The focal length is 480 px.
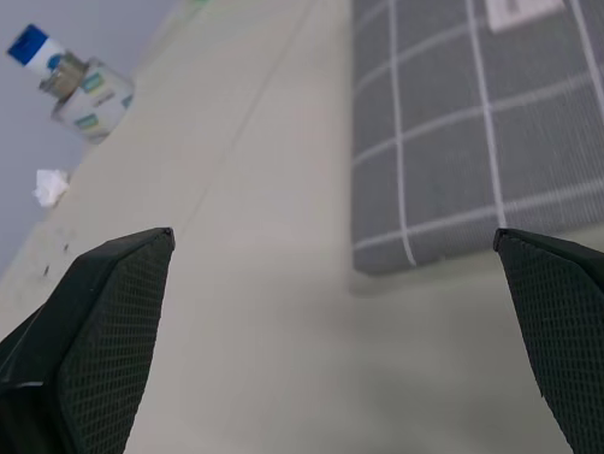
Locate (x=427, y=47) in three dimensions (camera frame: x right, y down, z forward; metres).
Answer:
(0.053, -0.075, 0.198)

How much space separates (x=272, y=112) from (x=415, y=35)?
4.95 inches

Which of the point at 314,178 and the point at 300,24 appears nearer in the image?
the point at 314,178

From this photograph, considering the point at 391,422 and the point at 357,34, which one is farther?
the point at 357,34

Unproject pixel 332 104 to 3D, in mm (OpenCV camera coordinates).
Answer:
(17, -68, 260)

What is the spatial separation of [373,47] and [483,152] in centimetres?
9.4

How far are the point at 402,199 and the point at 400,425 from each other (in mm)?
76

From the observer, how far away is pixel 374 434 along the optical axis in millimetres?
148

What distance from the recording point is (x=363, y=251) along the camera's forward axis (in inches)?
7.09

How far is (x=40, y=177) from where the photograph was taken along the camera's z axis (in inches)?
22.36

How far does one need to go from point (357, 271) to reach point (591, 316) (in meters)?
0.114

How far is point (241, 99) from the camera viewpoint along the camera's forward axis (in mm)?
358

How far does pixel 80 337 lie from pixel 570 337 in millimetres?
73

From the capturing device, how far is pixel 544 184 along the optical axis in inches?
5.58

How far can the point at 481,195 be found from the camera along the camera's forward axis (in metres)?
0.153

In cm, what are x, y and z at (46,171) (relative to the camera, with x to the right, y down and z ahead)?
(-31.3, -6.8, 57.1)

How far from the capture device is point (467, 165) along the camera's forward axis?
0.162 meters

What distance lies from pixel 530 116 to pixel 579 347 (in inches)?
3.95

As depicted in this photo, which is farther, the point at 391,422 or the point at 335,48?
the point at 335,48

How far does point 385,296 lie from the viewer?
175 mm

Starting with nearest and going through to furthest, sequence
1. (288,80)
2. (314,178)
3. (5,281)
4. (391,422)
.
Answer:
(391,422) < (314,178) < (288,80) < (5,281)

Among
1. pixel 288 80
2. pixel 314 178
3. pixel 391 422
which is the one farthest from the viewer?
pixel 288 80

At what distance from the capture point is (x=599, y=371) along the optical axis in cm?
7.0
